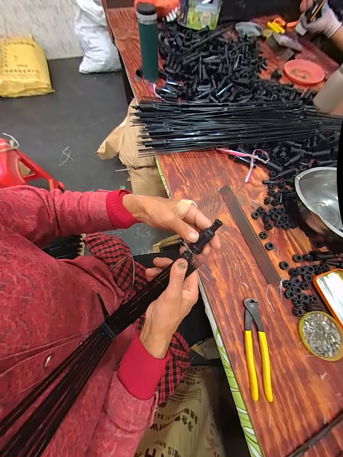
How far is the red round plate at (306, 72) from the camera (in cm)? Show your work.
Opposite edges: (283, 67), (324, 76)
Actual size across the view ~ 18.3 cm
Apparent size = sqrt((324 - 283)**2 + (76 - 67)**2) = 42 px
Focal length ~ 170 px
Distance from the camera = focal length * actual size / apparent size = 170 * 18.3 / 42 = 74.1 cm
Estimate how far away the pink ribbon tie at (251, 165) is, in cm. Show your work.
Opposite edges: (217, 148), (248, 183)
Actual size across the view ~ 13.7 cm
Apparent size = sqrt((248 - 217)**2 + (183 - 148)**2) = 47 px
Distance from the camera = focal length * actual size / apparent size = 170 * 13.7 / 47 = 49.6 cm
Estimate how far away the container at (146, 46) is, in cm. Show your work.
Opposite edges: (145, 3), (153, 82)
Actual size across the view ~ 26.5 cm
Apparent size = sqrt((153 - 145)**2 + (82 - 3)**2) = 79 px
Distance from the camera = focal length * actual size / apparent size = 170 * 26.5 / 79 = 57.0 cm
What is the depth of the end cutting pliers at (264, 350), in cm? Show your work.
Opposite edges: (253, 298), (267, 400)
Actual size across the view ~ 20.0 cm
Apparent size = sqrt((267 - 253)**2 + (400 - 298)**2) = 103 px
Distance from the camera = focal length * actual size / apparent size = 170 * 20.0 / 103 = 33.0 cm
